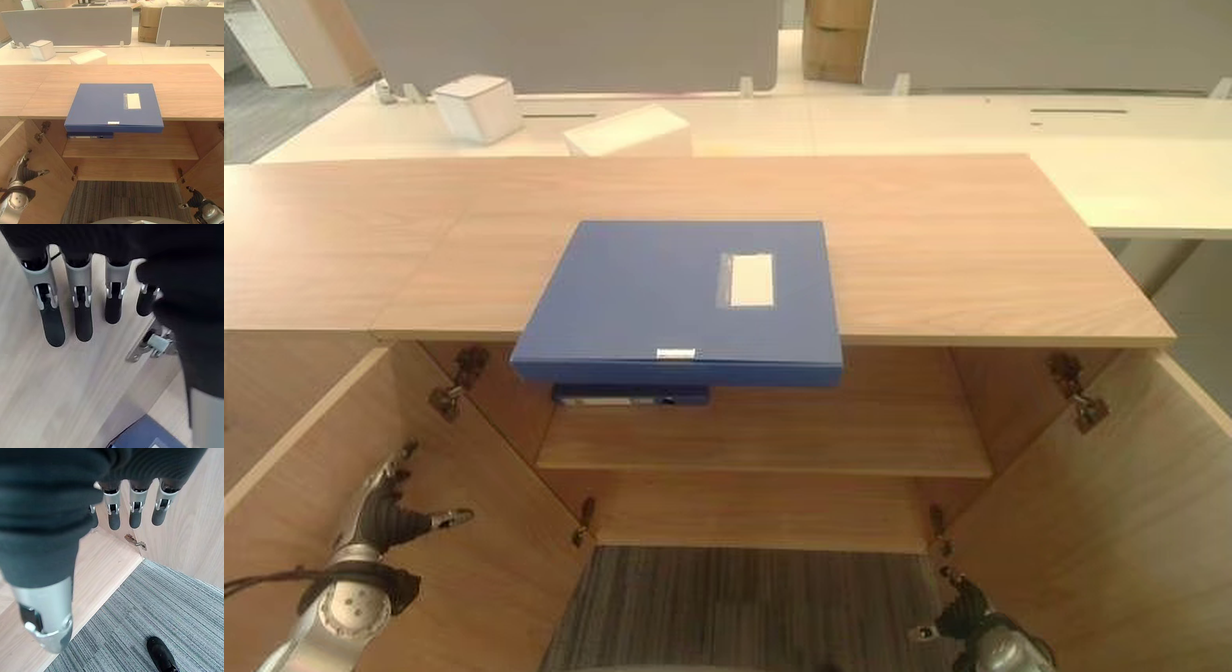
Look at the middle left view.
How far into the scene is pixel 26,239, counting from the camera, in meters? 0.076 meters
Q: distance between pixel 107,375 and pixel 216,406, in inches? 8.0 inches
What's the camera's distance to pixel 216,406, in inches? 2.5 inches
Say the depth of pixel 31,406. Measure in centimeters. 19.2 centimeters
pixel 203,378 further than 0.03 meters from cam yes
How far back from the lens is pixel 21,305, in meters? 0.133 meters
